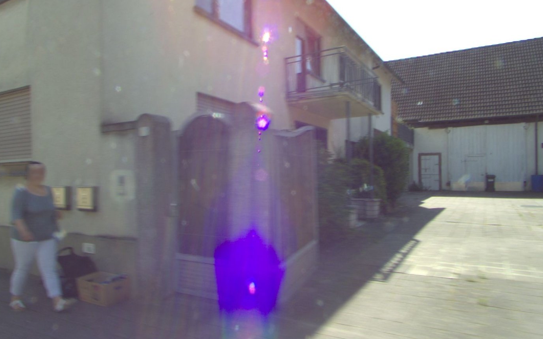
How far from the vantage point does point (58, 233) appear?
4322 mm

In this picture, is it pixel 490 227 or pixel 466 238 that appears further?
pixel 490 227

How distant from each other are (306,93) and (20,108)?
22.7 ft

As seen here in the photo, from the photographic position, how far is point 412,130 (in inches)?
935

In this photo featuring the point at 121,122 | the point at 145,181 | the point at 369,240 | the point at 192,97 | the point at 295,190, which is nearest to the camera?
the point at 145,181

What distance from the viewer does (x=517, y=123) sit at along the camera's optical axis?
22.1m

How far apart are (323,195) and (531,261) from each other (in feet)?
11.4

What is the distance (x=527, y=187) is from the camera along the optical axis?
71.5ft

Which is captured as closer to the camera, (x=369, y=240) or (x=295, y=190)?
(x=295, y=190)

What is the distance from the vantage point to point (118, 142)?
4708 millimetres

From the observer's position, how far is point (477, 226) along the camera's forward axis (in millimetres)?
9978

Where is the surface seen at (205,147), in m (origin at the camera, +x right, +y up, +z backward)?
(-0.74, 0.24, -4.31)

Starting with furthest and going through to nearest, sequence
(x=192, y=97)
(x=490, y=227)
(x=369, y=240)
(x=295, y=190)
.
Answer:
(x=490, y=227) > (x=369, y=240) > (x=192, y=97) > (x=295, y=190)

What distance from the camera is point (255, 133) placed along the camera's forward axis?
373 centimetres

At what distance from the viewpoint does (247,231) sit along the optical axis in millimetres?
3709

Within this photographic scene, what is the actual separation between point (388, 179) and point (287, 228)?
9.35 meters

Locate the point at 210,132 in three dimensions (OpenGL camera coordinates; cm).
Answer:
(-68, 40, -426)

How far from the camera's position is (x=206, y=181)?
14.0ft

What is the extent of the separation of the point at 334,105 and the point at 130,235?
638 centimetres

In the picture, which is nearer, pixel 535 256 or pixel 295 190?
pixel 295 190

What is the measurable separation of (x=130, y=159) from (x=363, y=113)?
7.63 metres

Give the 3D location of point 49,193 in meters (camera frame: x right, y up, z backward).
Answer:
(-2.57, -0.27, -4.36)

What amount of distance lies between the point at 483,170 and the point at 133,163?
22787 millimetres
